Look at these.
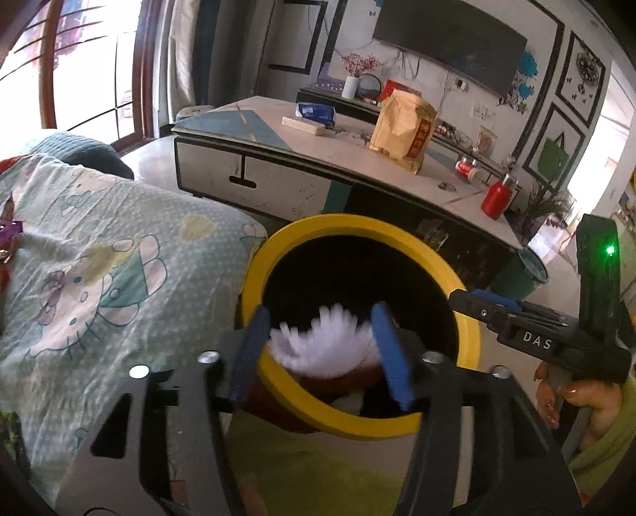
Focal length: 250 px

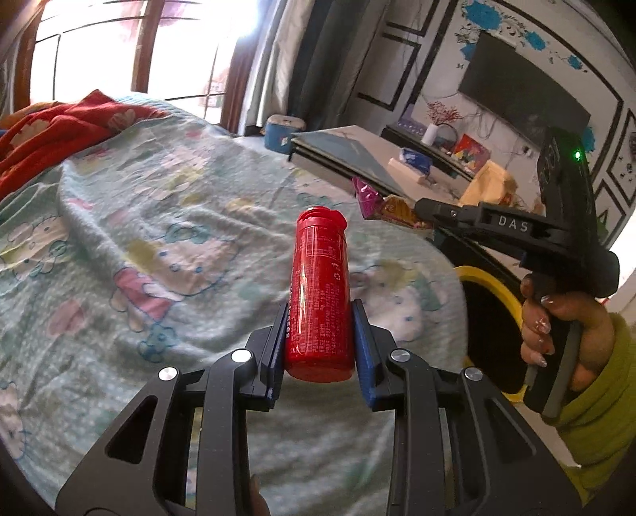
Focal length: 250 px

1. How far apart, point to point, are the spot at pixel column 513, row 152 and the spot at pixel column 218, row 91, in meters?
2.57
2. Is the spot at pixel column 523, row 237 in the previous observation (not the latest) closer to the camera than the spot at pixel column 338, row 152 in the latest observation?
no
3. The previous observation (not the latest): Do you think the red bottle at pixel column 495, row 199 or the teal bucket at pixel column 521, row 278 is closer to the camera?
red bottle
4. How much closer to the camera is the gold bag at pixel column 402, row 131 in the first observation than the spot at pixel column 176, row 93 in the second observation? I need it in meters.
0.54
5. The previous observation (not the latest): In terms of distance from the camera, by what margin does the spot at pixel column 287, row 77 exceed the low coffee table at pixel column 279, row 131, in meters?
1.10
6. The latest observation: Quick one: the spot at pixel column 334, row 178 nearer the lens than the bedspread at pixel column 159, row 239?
no
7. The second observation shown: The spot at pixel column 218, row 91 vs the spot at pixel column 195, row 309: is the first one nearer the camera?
no
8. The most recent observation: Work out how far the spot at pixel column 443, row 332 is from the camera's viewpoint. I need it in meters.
0.19
